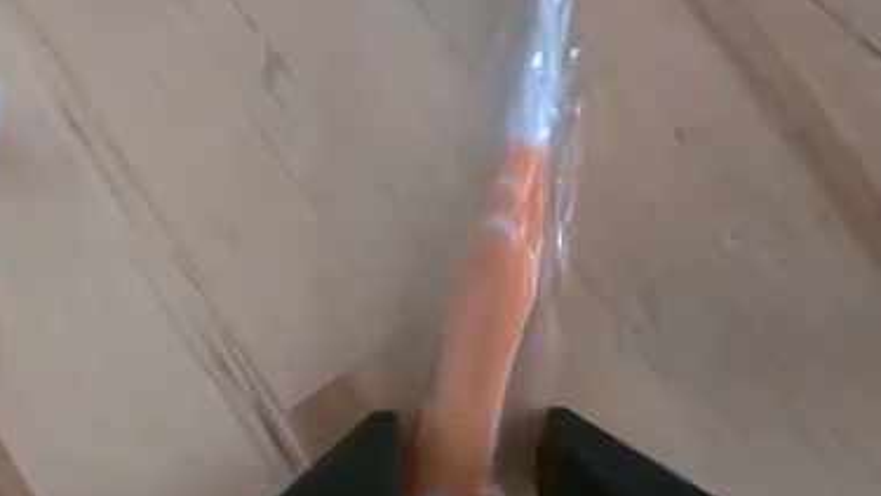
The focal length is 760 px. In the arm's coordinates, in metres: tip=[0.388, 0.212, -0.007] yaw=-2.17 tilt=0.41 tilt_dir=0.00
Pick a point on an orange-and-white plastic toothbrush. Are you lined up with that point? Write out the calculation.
Orange-and-white plastic toothbrush: at (452, 485)
Where the gripper would land: (480, 433)
Offset right in the image ≈ -0.001 m
Offset up in the image ≈ -0.004 m
Image right, in the arm's axes = (cos(yaw), sin(yaw)) = (cos(-2.17), sin(-2.17)) = (-0.564, -0.826)
Image up, in the arm's axes = (-sin(yaw), cos(yaw)) = (0.826, -0.564)
Move = offset right × image right + offset up × image up = -0.001 × (-0.564, -0.826) + (-0.004) × (0.826, -0.564) = (-0.003, 0.003) m
New position = tip + move = (0.388, 0.212) + (-0.003, 0.003) = (0.385, 0.215) m
Distance to move = √((-0.003)² + 0.003²) = 0.004 m
Lined up (within 0.02 m)? 0.004 < 0.02, so yes
